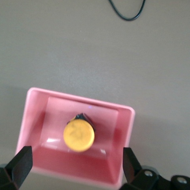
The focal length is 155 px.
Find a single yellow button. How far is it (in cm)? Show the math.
Location: (78, 136)
Edges: (69, 121), (90, 146)
Span in pixels = √((90 − 69)² + (146 − 121)²) = 33 px
Real span ≈ 4.0 cm
Depth = focal length × real span ÷ span in pixels = 155 × 4.0 ÷ 33 = 18.8 cm
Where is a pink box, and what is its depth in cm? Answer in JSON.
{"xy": [32, 118], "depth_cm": 22.0}
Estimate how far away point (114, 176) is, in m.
0.217
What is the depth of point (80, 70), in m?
0.271
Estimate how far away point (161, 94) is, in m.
0.266
